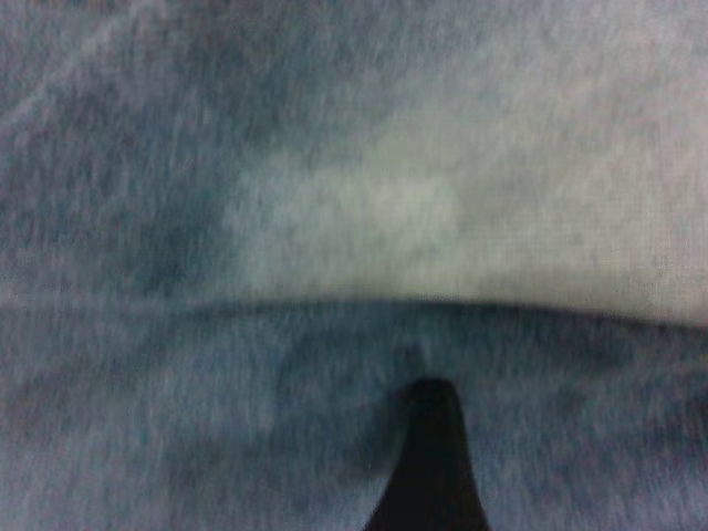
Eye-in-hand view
Which is farther out, the spot at pixel [453, 489] or the spot at pixel [458, 347]?
=> The spot at pixel [458, 347].
Find the distance between the spot at pixel [520, 376] and the camera. Use mm.
=> 125 mm.
How far is the spot at pixel [520, 376] to the spot at pixel [457, 461]? Use mm.
=> 34 mm.
What's the depth of the spot at pixel [668, 218] in this frame? Use mm.
=> 117 mm.
